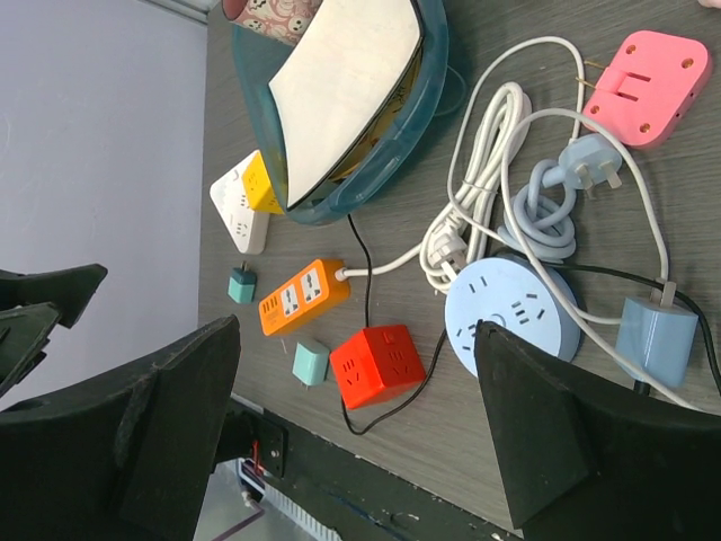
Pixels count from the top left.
camera to the surface at (612, 58) distance pls
Give it in millimetres.
Answer: 304 mm
Which is nearer to us in this shot, the surface at (309, 104) or the surface at (506, 432)?
Answer: the surface at (506, 432)
How far apart, point to point, are the surface at (206, 304) and the surface at (506, 432)? Give it in millimetres.
Answer: 778 mm
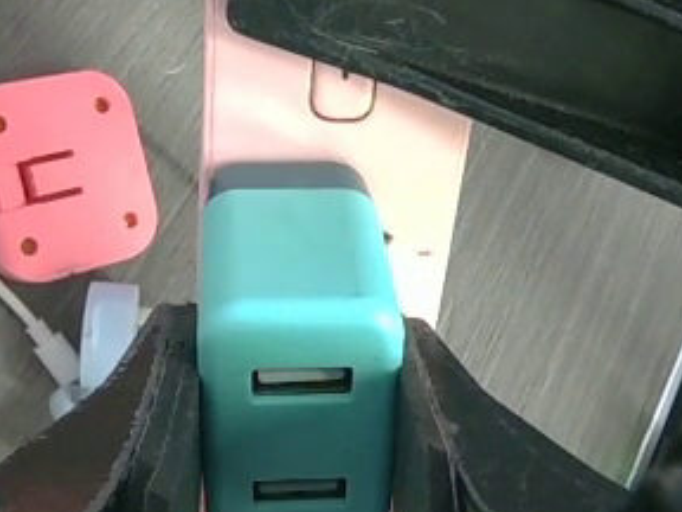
camera to the surface at (489, 3) distance pls
Give it in millimetres.
Answer: 130 mm
Which is nearer to us in this shot, the surface at (22, 155) or the surface at (363, 93)?
Answer: the surface at (363, 93)
How far apart, point to point, are the surface at (264, 20) and the surface at (541, 494)? Give it in millimetres.
Answer: 80 mm
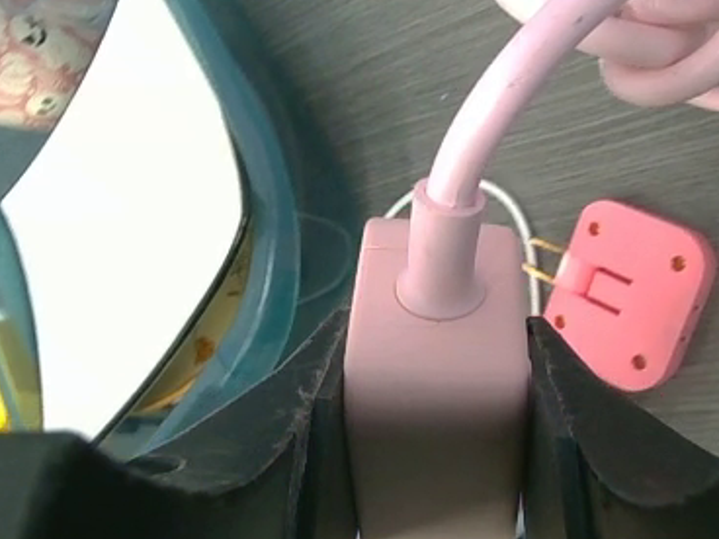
camera to the surface at (643, 174) distance pls
Give it in millimetres.
Answer: 290 mm
Which is nearer to us in this shot, the surface at (417, 430) or the surface at (112, 438)?
Answer: the surface at (417, 430)
How far apart, point to point, are the surface at (172, 12) and the surface at (684, 112)? Give it in millimetres.
Answer: 232 mm
